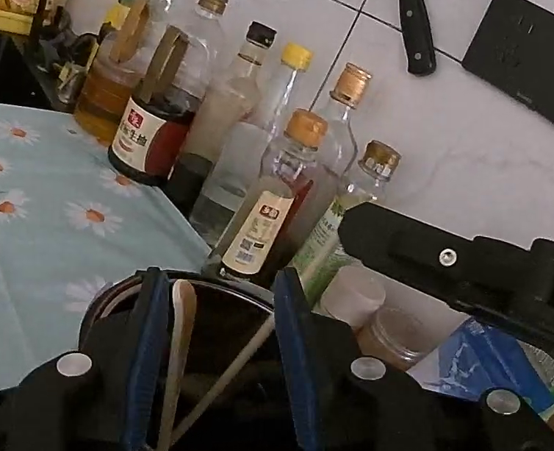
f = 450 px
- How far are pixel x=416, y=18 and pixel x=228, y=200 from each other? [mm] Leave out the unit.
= 280
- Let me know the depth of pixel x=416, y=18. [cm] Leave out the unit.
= 40.0
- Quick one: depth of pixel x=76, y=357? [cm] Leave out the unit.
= 8.0
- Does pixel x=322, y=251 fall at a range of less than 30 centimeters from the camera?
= No
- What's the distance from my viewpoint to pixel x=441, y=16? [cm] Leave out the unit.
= 40.1
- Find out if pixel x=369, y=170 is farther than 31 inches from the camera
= No
